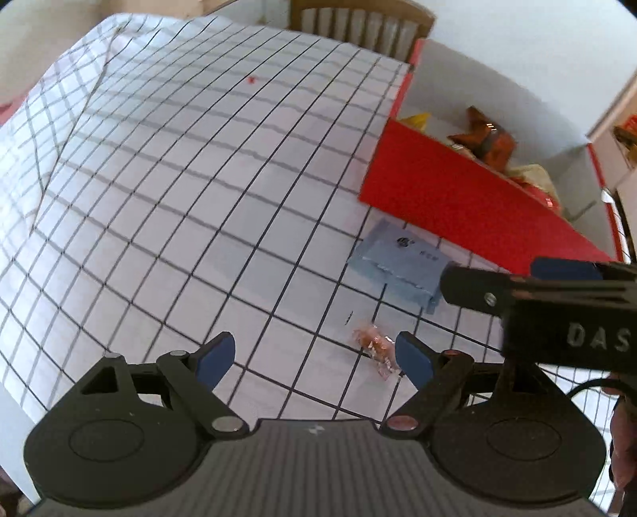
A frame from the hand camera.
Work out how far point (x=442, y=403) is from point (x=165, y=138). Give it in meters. ~0.36 meters
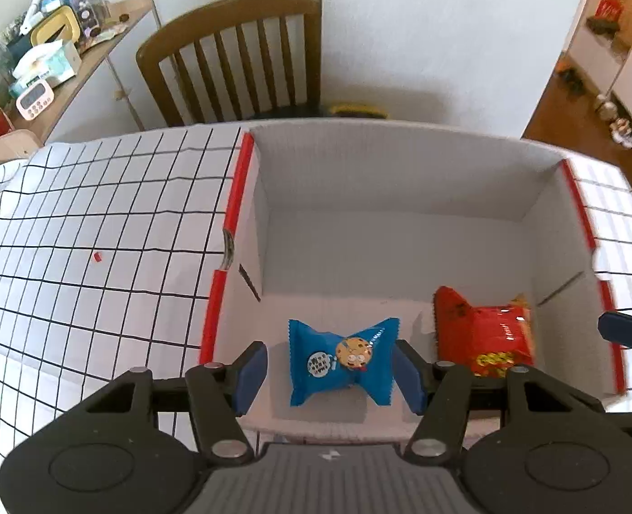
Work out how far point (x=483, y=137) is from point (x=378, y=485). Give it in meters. ~0.27 meters
